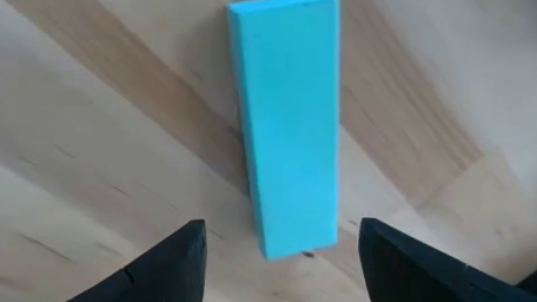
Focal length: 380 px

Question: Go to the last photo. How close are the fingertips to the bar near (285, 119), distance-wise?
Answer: Roughly 3.5 centimeters.

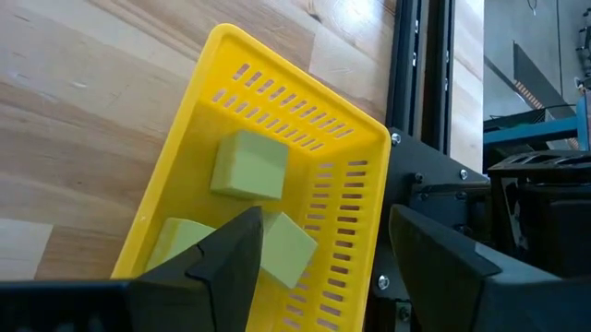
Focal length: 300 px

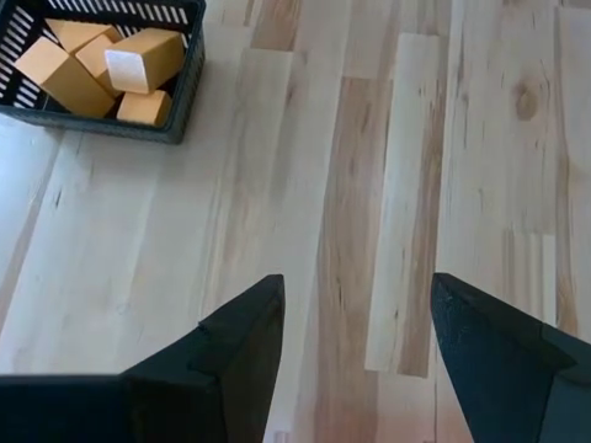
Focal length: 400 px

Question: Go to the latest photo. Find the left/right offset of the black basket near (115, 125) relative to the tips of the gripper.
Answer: 16.1 centimeters to the left, roughly.

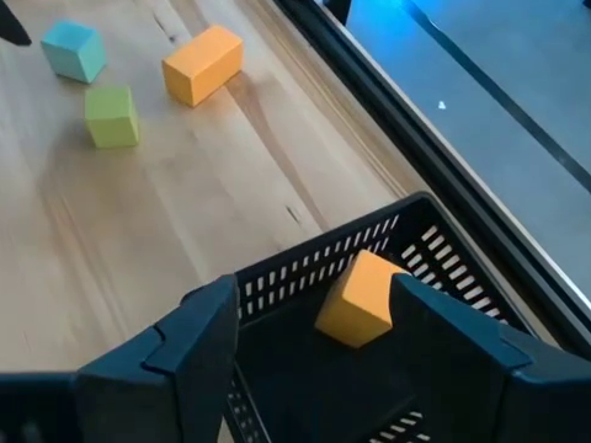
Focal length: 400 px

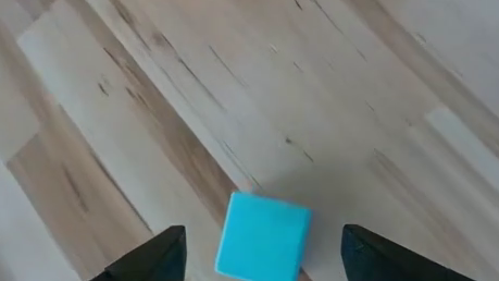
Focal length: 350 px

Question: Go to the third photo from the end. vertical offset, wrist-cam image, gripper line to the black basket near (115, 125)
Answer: 2.6 centimeters up in the tool frame.

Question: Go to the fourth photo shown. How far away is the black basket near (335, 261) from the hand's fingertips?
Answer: approx 13.2 centimeters

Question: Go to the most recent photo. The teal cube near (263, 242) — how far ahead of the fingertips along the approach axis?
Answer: 1.5 centimeters forward.

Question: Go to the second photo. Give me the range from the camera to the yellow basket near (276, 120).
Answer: It's about 17.4 centimeters away.

